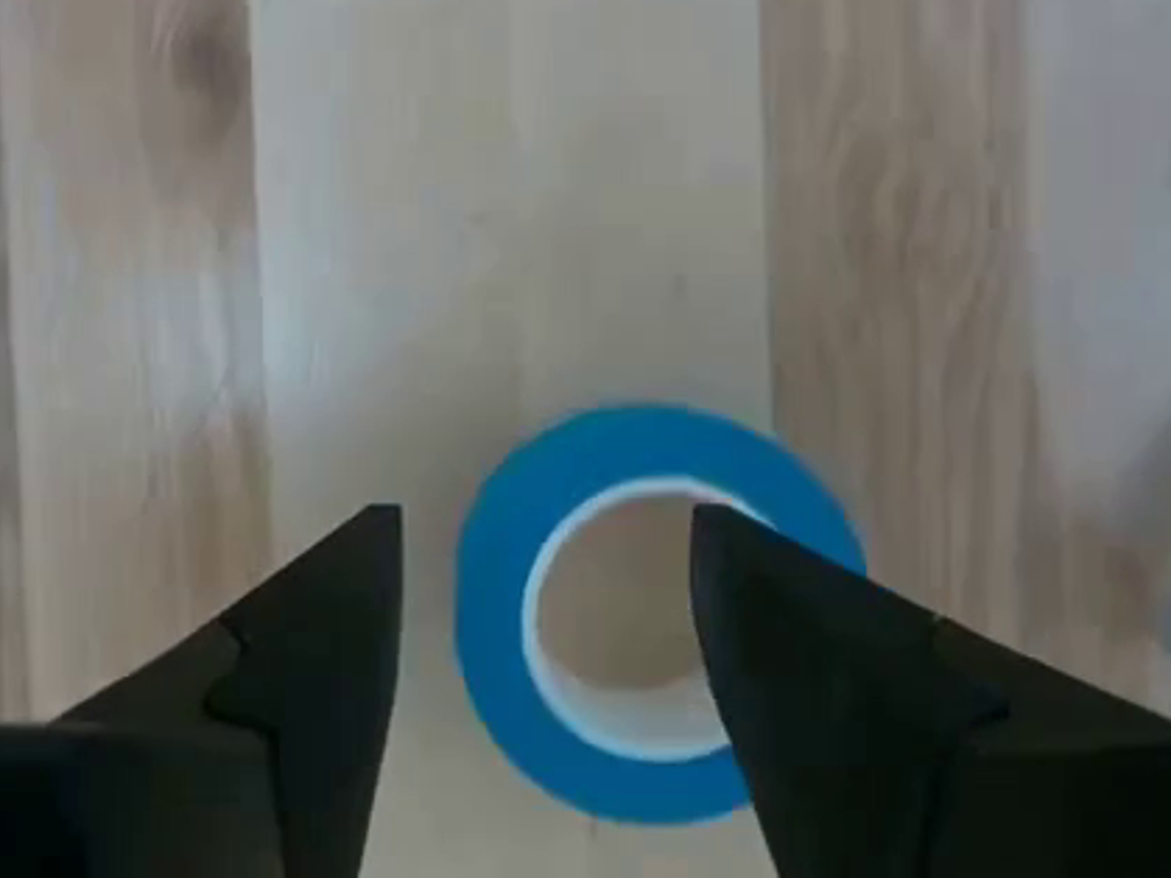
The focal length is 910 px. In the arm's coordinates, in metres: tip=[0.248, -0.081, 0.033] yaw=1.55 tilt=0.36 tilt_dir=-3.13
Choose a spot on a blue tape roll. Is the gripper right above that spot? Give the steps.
Blue tape roll: at (621, 454)
Spot straight below the gripper: (540, 514)
Gap right in the picture ≈ 0.012 m
Gap up in the picture ≈ 0.009 m
Picture right, in the arm's axes = (cos(yaw), sin(yaw)) = (cos(1.55), sin(1.55)) = (0.021, 1.000)
Picture up, in the arm's axes = (-sin(yaw), cos(yaw)) = (-1.000, 0.021)
Move = gap right · picture right + gap up · picture up = 0.012 · (0.021, 1.000) + 0.009 · (-1.000, 0.021) = (-0.009, 0.012) m
Target = tip + move = (0.248, -0.081) + (-0.009, 0.012) = (0.239, -0.069) m
Distance to move = √((-0.009)² + 0.012²) = 0.015 m
Lined up (within 0.02 m)? 0.015 < 0.02, so yes
